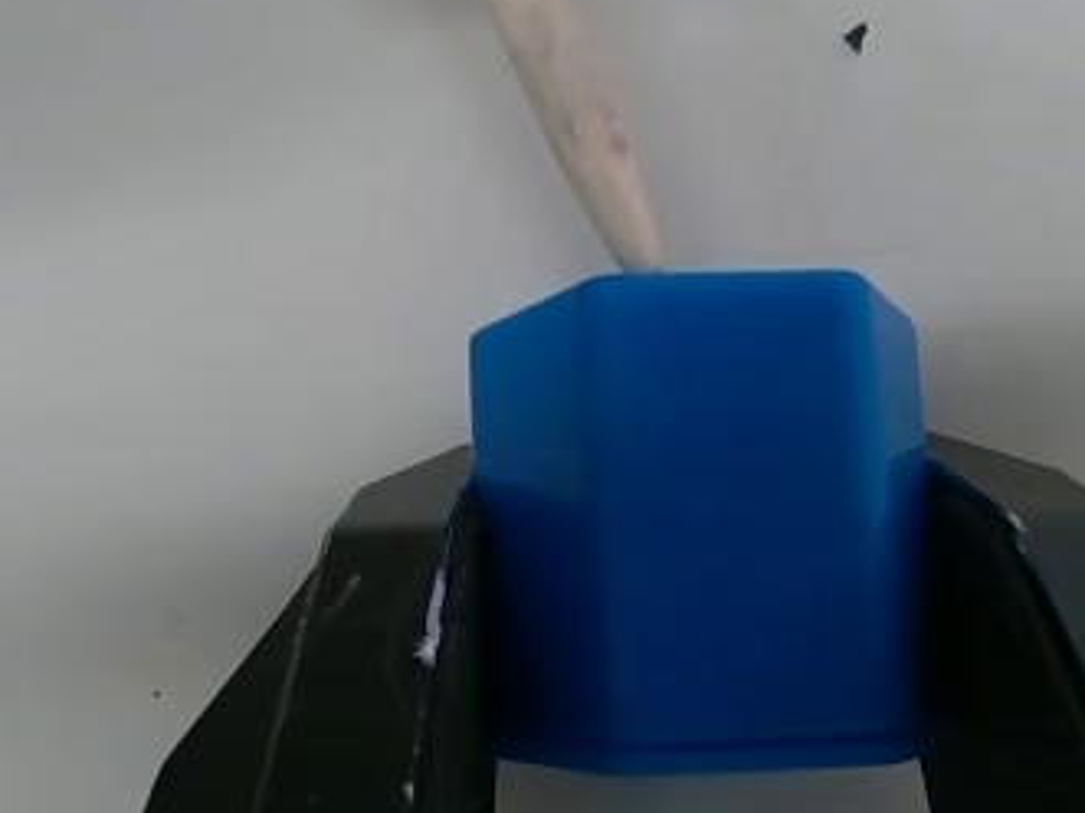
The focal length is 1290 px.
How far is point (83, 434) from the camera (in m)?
0.105
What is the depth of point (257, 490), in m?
0.102
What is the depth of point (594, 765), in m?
0.076
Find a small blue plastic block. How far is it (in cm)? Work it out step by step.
Position in the image: (696, 444)
Opposite edges: (698, 277), (698, 768)
Span in the image = 768 - 277 = 491 px
True span ≈ 2.9 cm
Depth = focal length · true span / span in the image = 1290 · 2.9 / 491 = 7.6 cm
